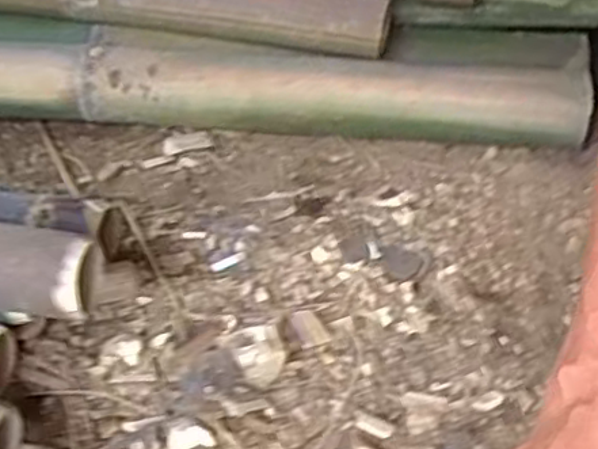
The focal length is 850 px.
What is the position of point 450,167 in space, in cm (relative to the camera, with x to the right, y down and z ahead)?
(15.1, -5.6, 85.1)

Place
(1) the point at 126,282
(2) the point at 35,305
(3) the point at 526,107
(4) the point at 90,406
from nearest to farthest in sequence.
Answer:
1. (2) the point at 35,305
2. (4) the point at 90,406
3. (1) the point at 126,282
4. (3) the point at 526,107

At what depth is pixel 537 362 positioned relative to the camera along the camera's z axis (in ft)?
2.107

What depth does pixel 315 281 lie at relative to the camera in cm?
69.7

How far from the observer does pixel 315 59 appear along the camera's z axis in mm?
856

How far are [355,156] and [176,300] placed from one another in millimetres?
280

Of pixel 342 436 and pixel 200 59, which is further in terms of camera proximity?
pixel 200 59

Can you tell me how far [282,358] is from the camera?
0.620 meters

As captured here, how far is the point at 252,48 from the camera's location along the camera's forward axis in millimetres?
863

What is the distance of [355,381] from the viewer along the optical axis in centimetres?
61.3

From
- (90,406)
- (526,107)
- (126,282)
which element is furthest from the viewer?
(526,107)

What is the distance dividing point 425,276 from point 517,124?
0.719ft

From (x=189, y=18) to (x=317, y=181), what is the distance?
0.213m

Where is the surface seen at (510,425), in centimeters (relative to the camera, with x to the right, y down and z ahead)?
(15.1, 14.3, 59.5)

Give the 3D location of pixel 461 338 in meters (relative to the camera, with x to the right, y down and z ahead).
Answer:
(0.129, 0.090, 0.665)

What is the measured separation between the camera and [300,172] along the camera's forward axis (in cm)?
85.3

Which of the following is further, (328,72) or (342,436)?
(328,72)

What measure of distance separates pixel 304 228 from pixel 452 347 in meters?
0.186

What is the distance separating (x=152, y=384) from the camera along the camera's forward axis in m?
0.604

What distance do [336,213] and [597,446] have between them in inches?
19.79

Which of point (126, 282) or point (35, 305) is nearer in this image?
point (35, 305)

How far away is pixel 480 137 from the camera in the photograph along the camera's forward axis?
865 mm

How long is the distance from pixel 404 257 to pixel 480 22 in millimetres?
307
